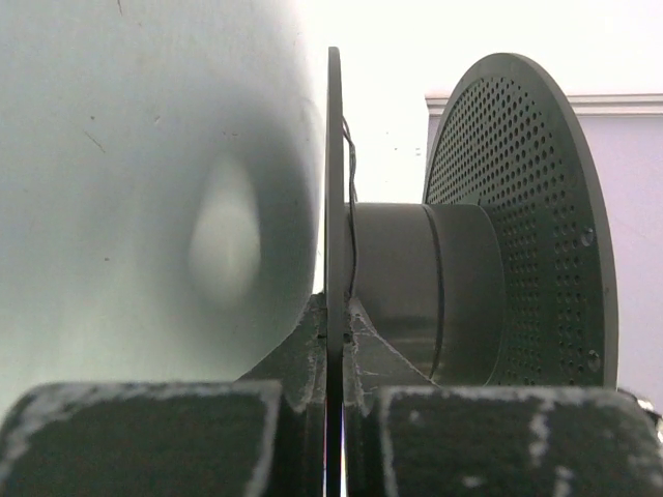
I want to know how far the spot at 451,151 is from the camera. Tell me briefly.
Depth: 21.1 cm.
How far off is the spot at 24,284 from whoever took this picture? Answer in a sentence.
Its depth is about 10.6 cm.
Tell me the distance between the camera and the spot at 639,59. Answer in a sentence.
The camera is 61.1 cm from the spot at 639,59.
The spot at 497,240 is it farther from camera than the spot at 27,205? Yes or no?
yes
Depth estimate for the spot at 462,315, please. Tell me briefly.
Depth: 16.0 cm.
